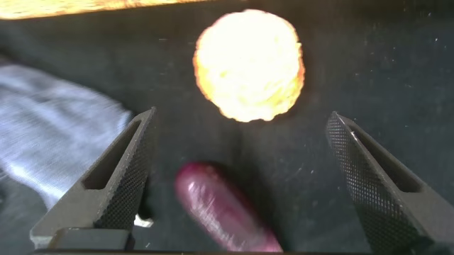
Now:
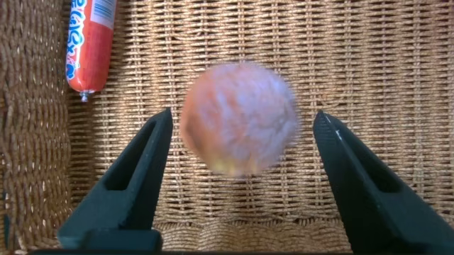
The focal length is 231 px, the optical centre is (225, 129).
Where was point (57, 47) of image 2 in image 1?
out of view
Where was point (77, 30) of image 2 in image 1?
out of view
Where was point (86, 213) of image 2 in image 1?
on the gripper
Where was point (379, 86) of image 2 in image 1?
out of view
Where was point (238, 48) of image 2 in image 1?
out of view
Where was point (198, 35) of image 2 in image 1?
out of view
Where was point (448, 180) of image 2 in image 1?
out of view
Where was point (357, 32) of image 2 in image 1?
out of view
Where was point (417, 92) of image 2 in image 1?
out of view
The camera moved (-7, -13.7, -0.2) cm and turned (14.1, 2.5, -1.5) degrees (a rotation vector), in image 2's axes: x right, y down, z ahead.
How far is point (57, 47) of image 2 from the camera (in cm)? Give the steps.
Match in image 1: out of view, so can't triangulate
Estimated depth ≈ 17.4 cm
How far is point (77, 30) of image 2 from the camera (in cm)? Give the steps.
Match in image 1: out of view, so can't triangulate
Estimated depth ≈ 16.1 cm
